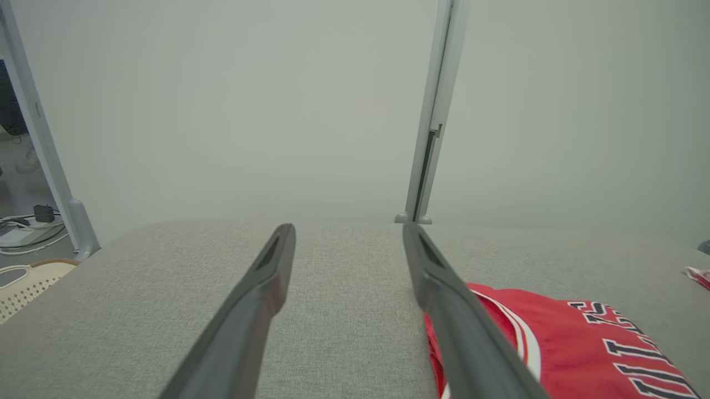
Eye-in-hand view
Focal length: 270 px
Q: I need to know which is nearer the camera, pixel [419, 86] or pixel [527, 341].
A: Comparing pixel [419, 86] with pixel [527, 341], the nearer to the camera is pixel [527, 341].
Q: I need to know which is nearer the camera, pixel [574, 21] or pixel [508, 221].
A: Comparing pixel [574, 21] with pixel [508, 221], the nearer to the camera is pixel [574, 21].
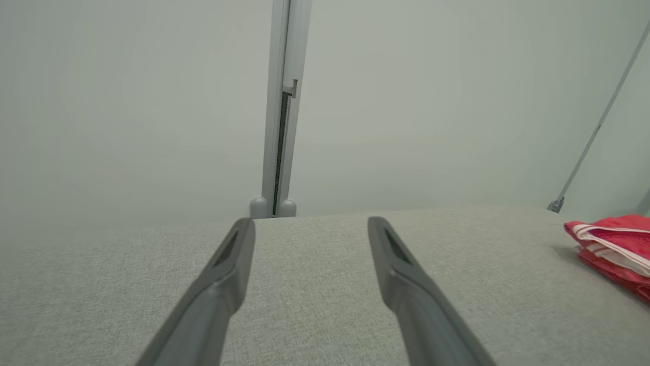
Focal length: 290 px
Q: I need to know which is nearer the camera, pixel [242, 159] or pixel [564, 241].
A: Comparing pixel [242, 159] with pixel [564, 241], the nearer to the camera is pixel [564, 241].
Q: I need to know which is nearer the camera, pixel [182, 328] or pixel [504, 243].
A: Comparing pixel [182, 328] with pixel [504, 243], the nearer to the camera is pixel [182, 328].
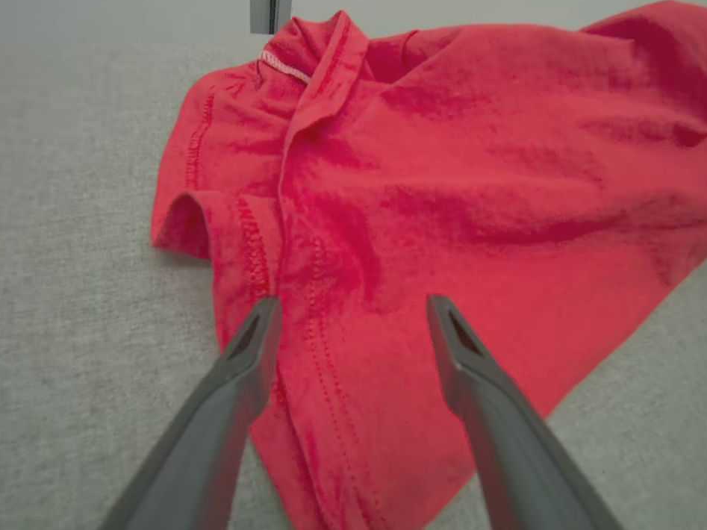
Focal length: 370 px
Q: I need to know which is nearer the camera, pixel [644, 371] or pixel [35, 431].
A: Comparing pixel [644, 371] with pixel [35, 431], the nearer to the camera is pixel [35, 431].
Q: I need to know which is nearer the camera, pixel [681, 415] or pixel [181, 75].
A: Comparing pixel [681, 415] with pixel [181, 75], the nearer to the camera is pixel [681, 415].
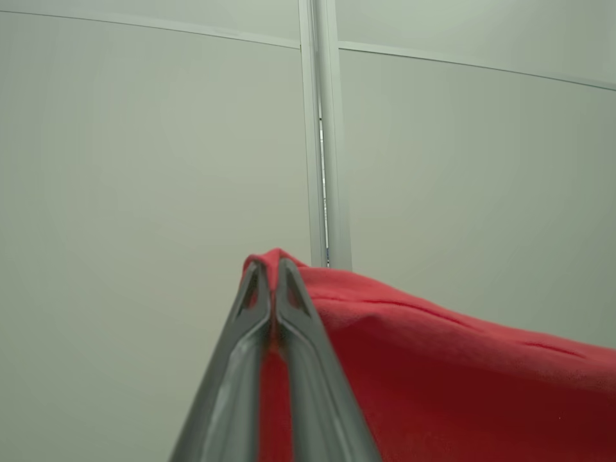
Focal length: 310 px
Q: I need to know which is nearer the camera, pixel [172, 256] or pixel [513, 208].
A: Comparing pixel [172, 256] with pixel [513, 208], the nearer to the camera is pixel [172, 256].
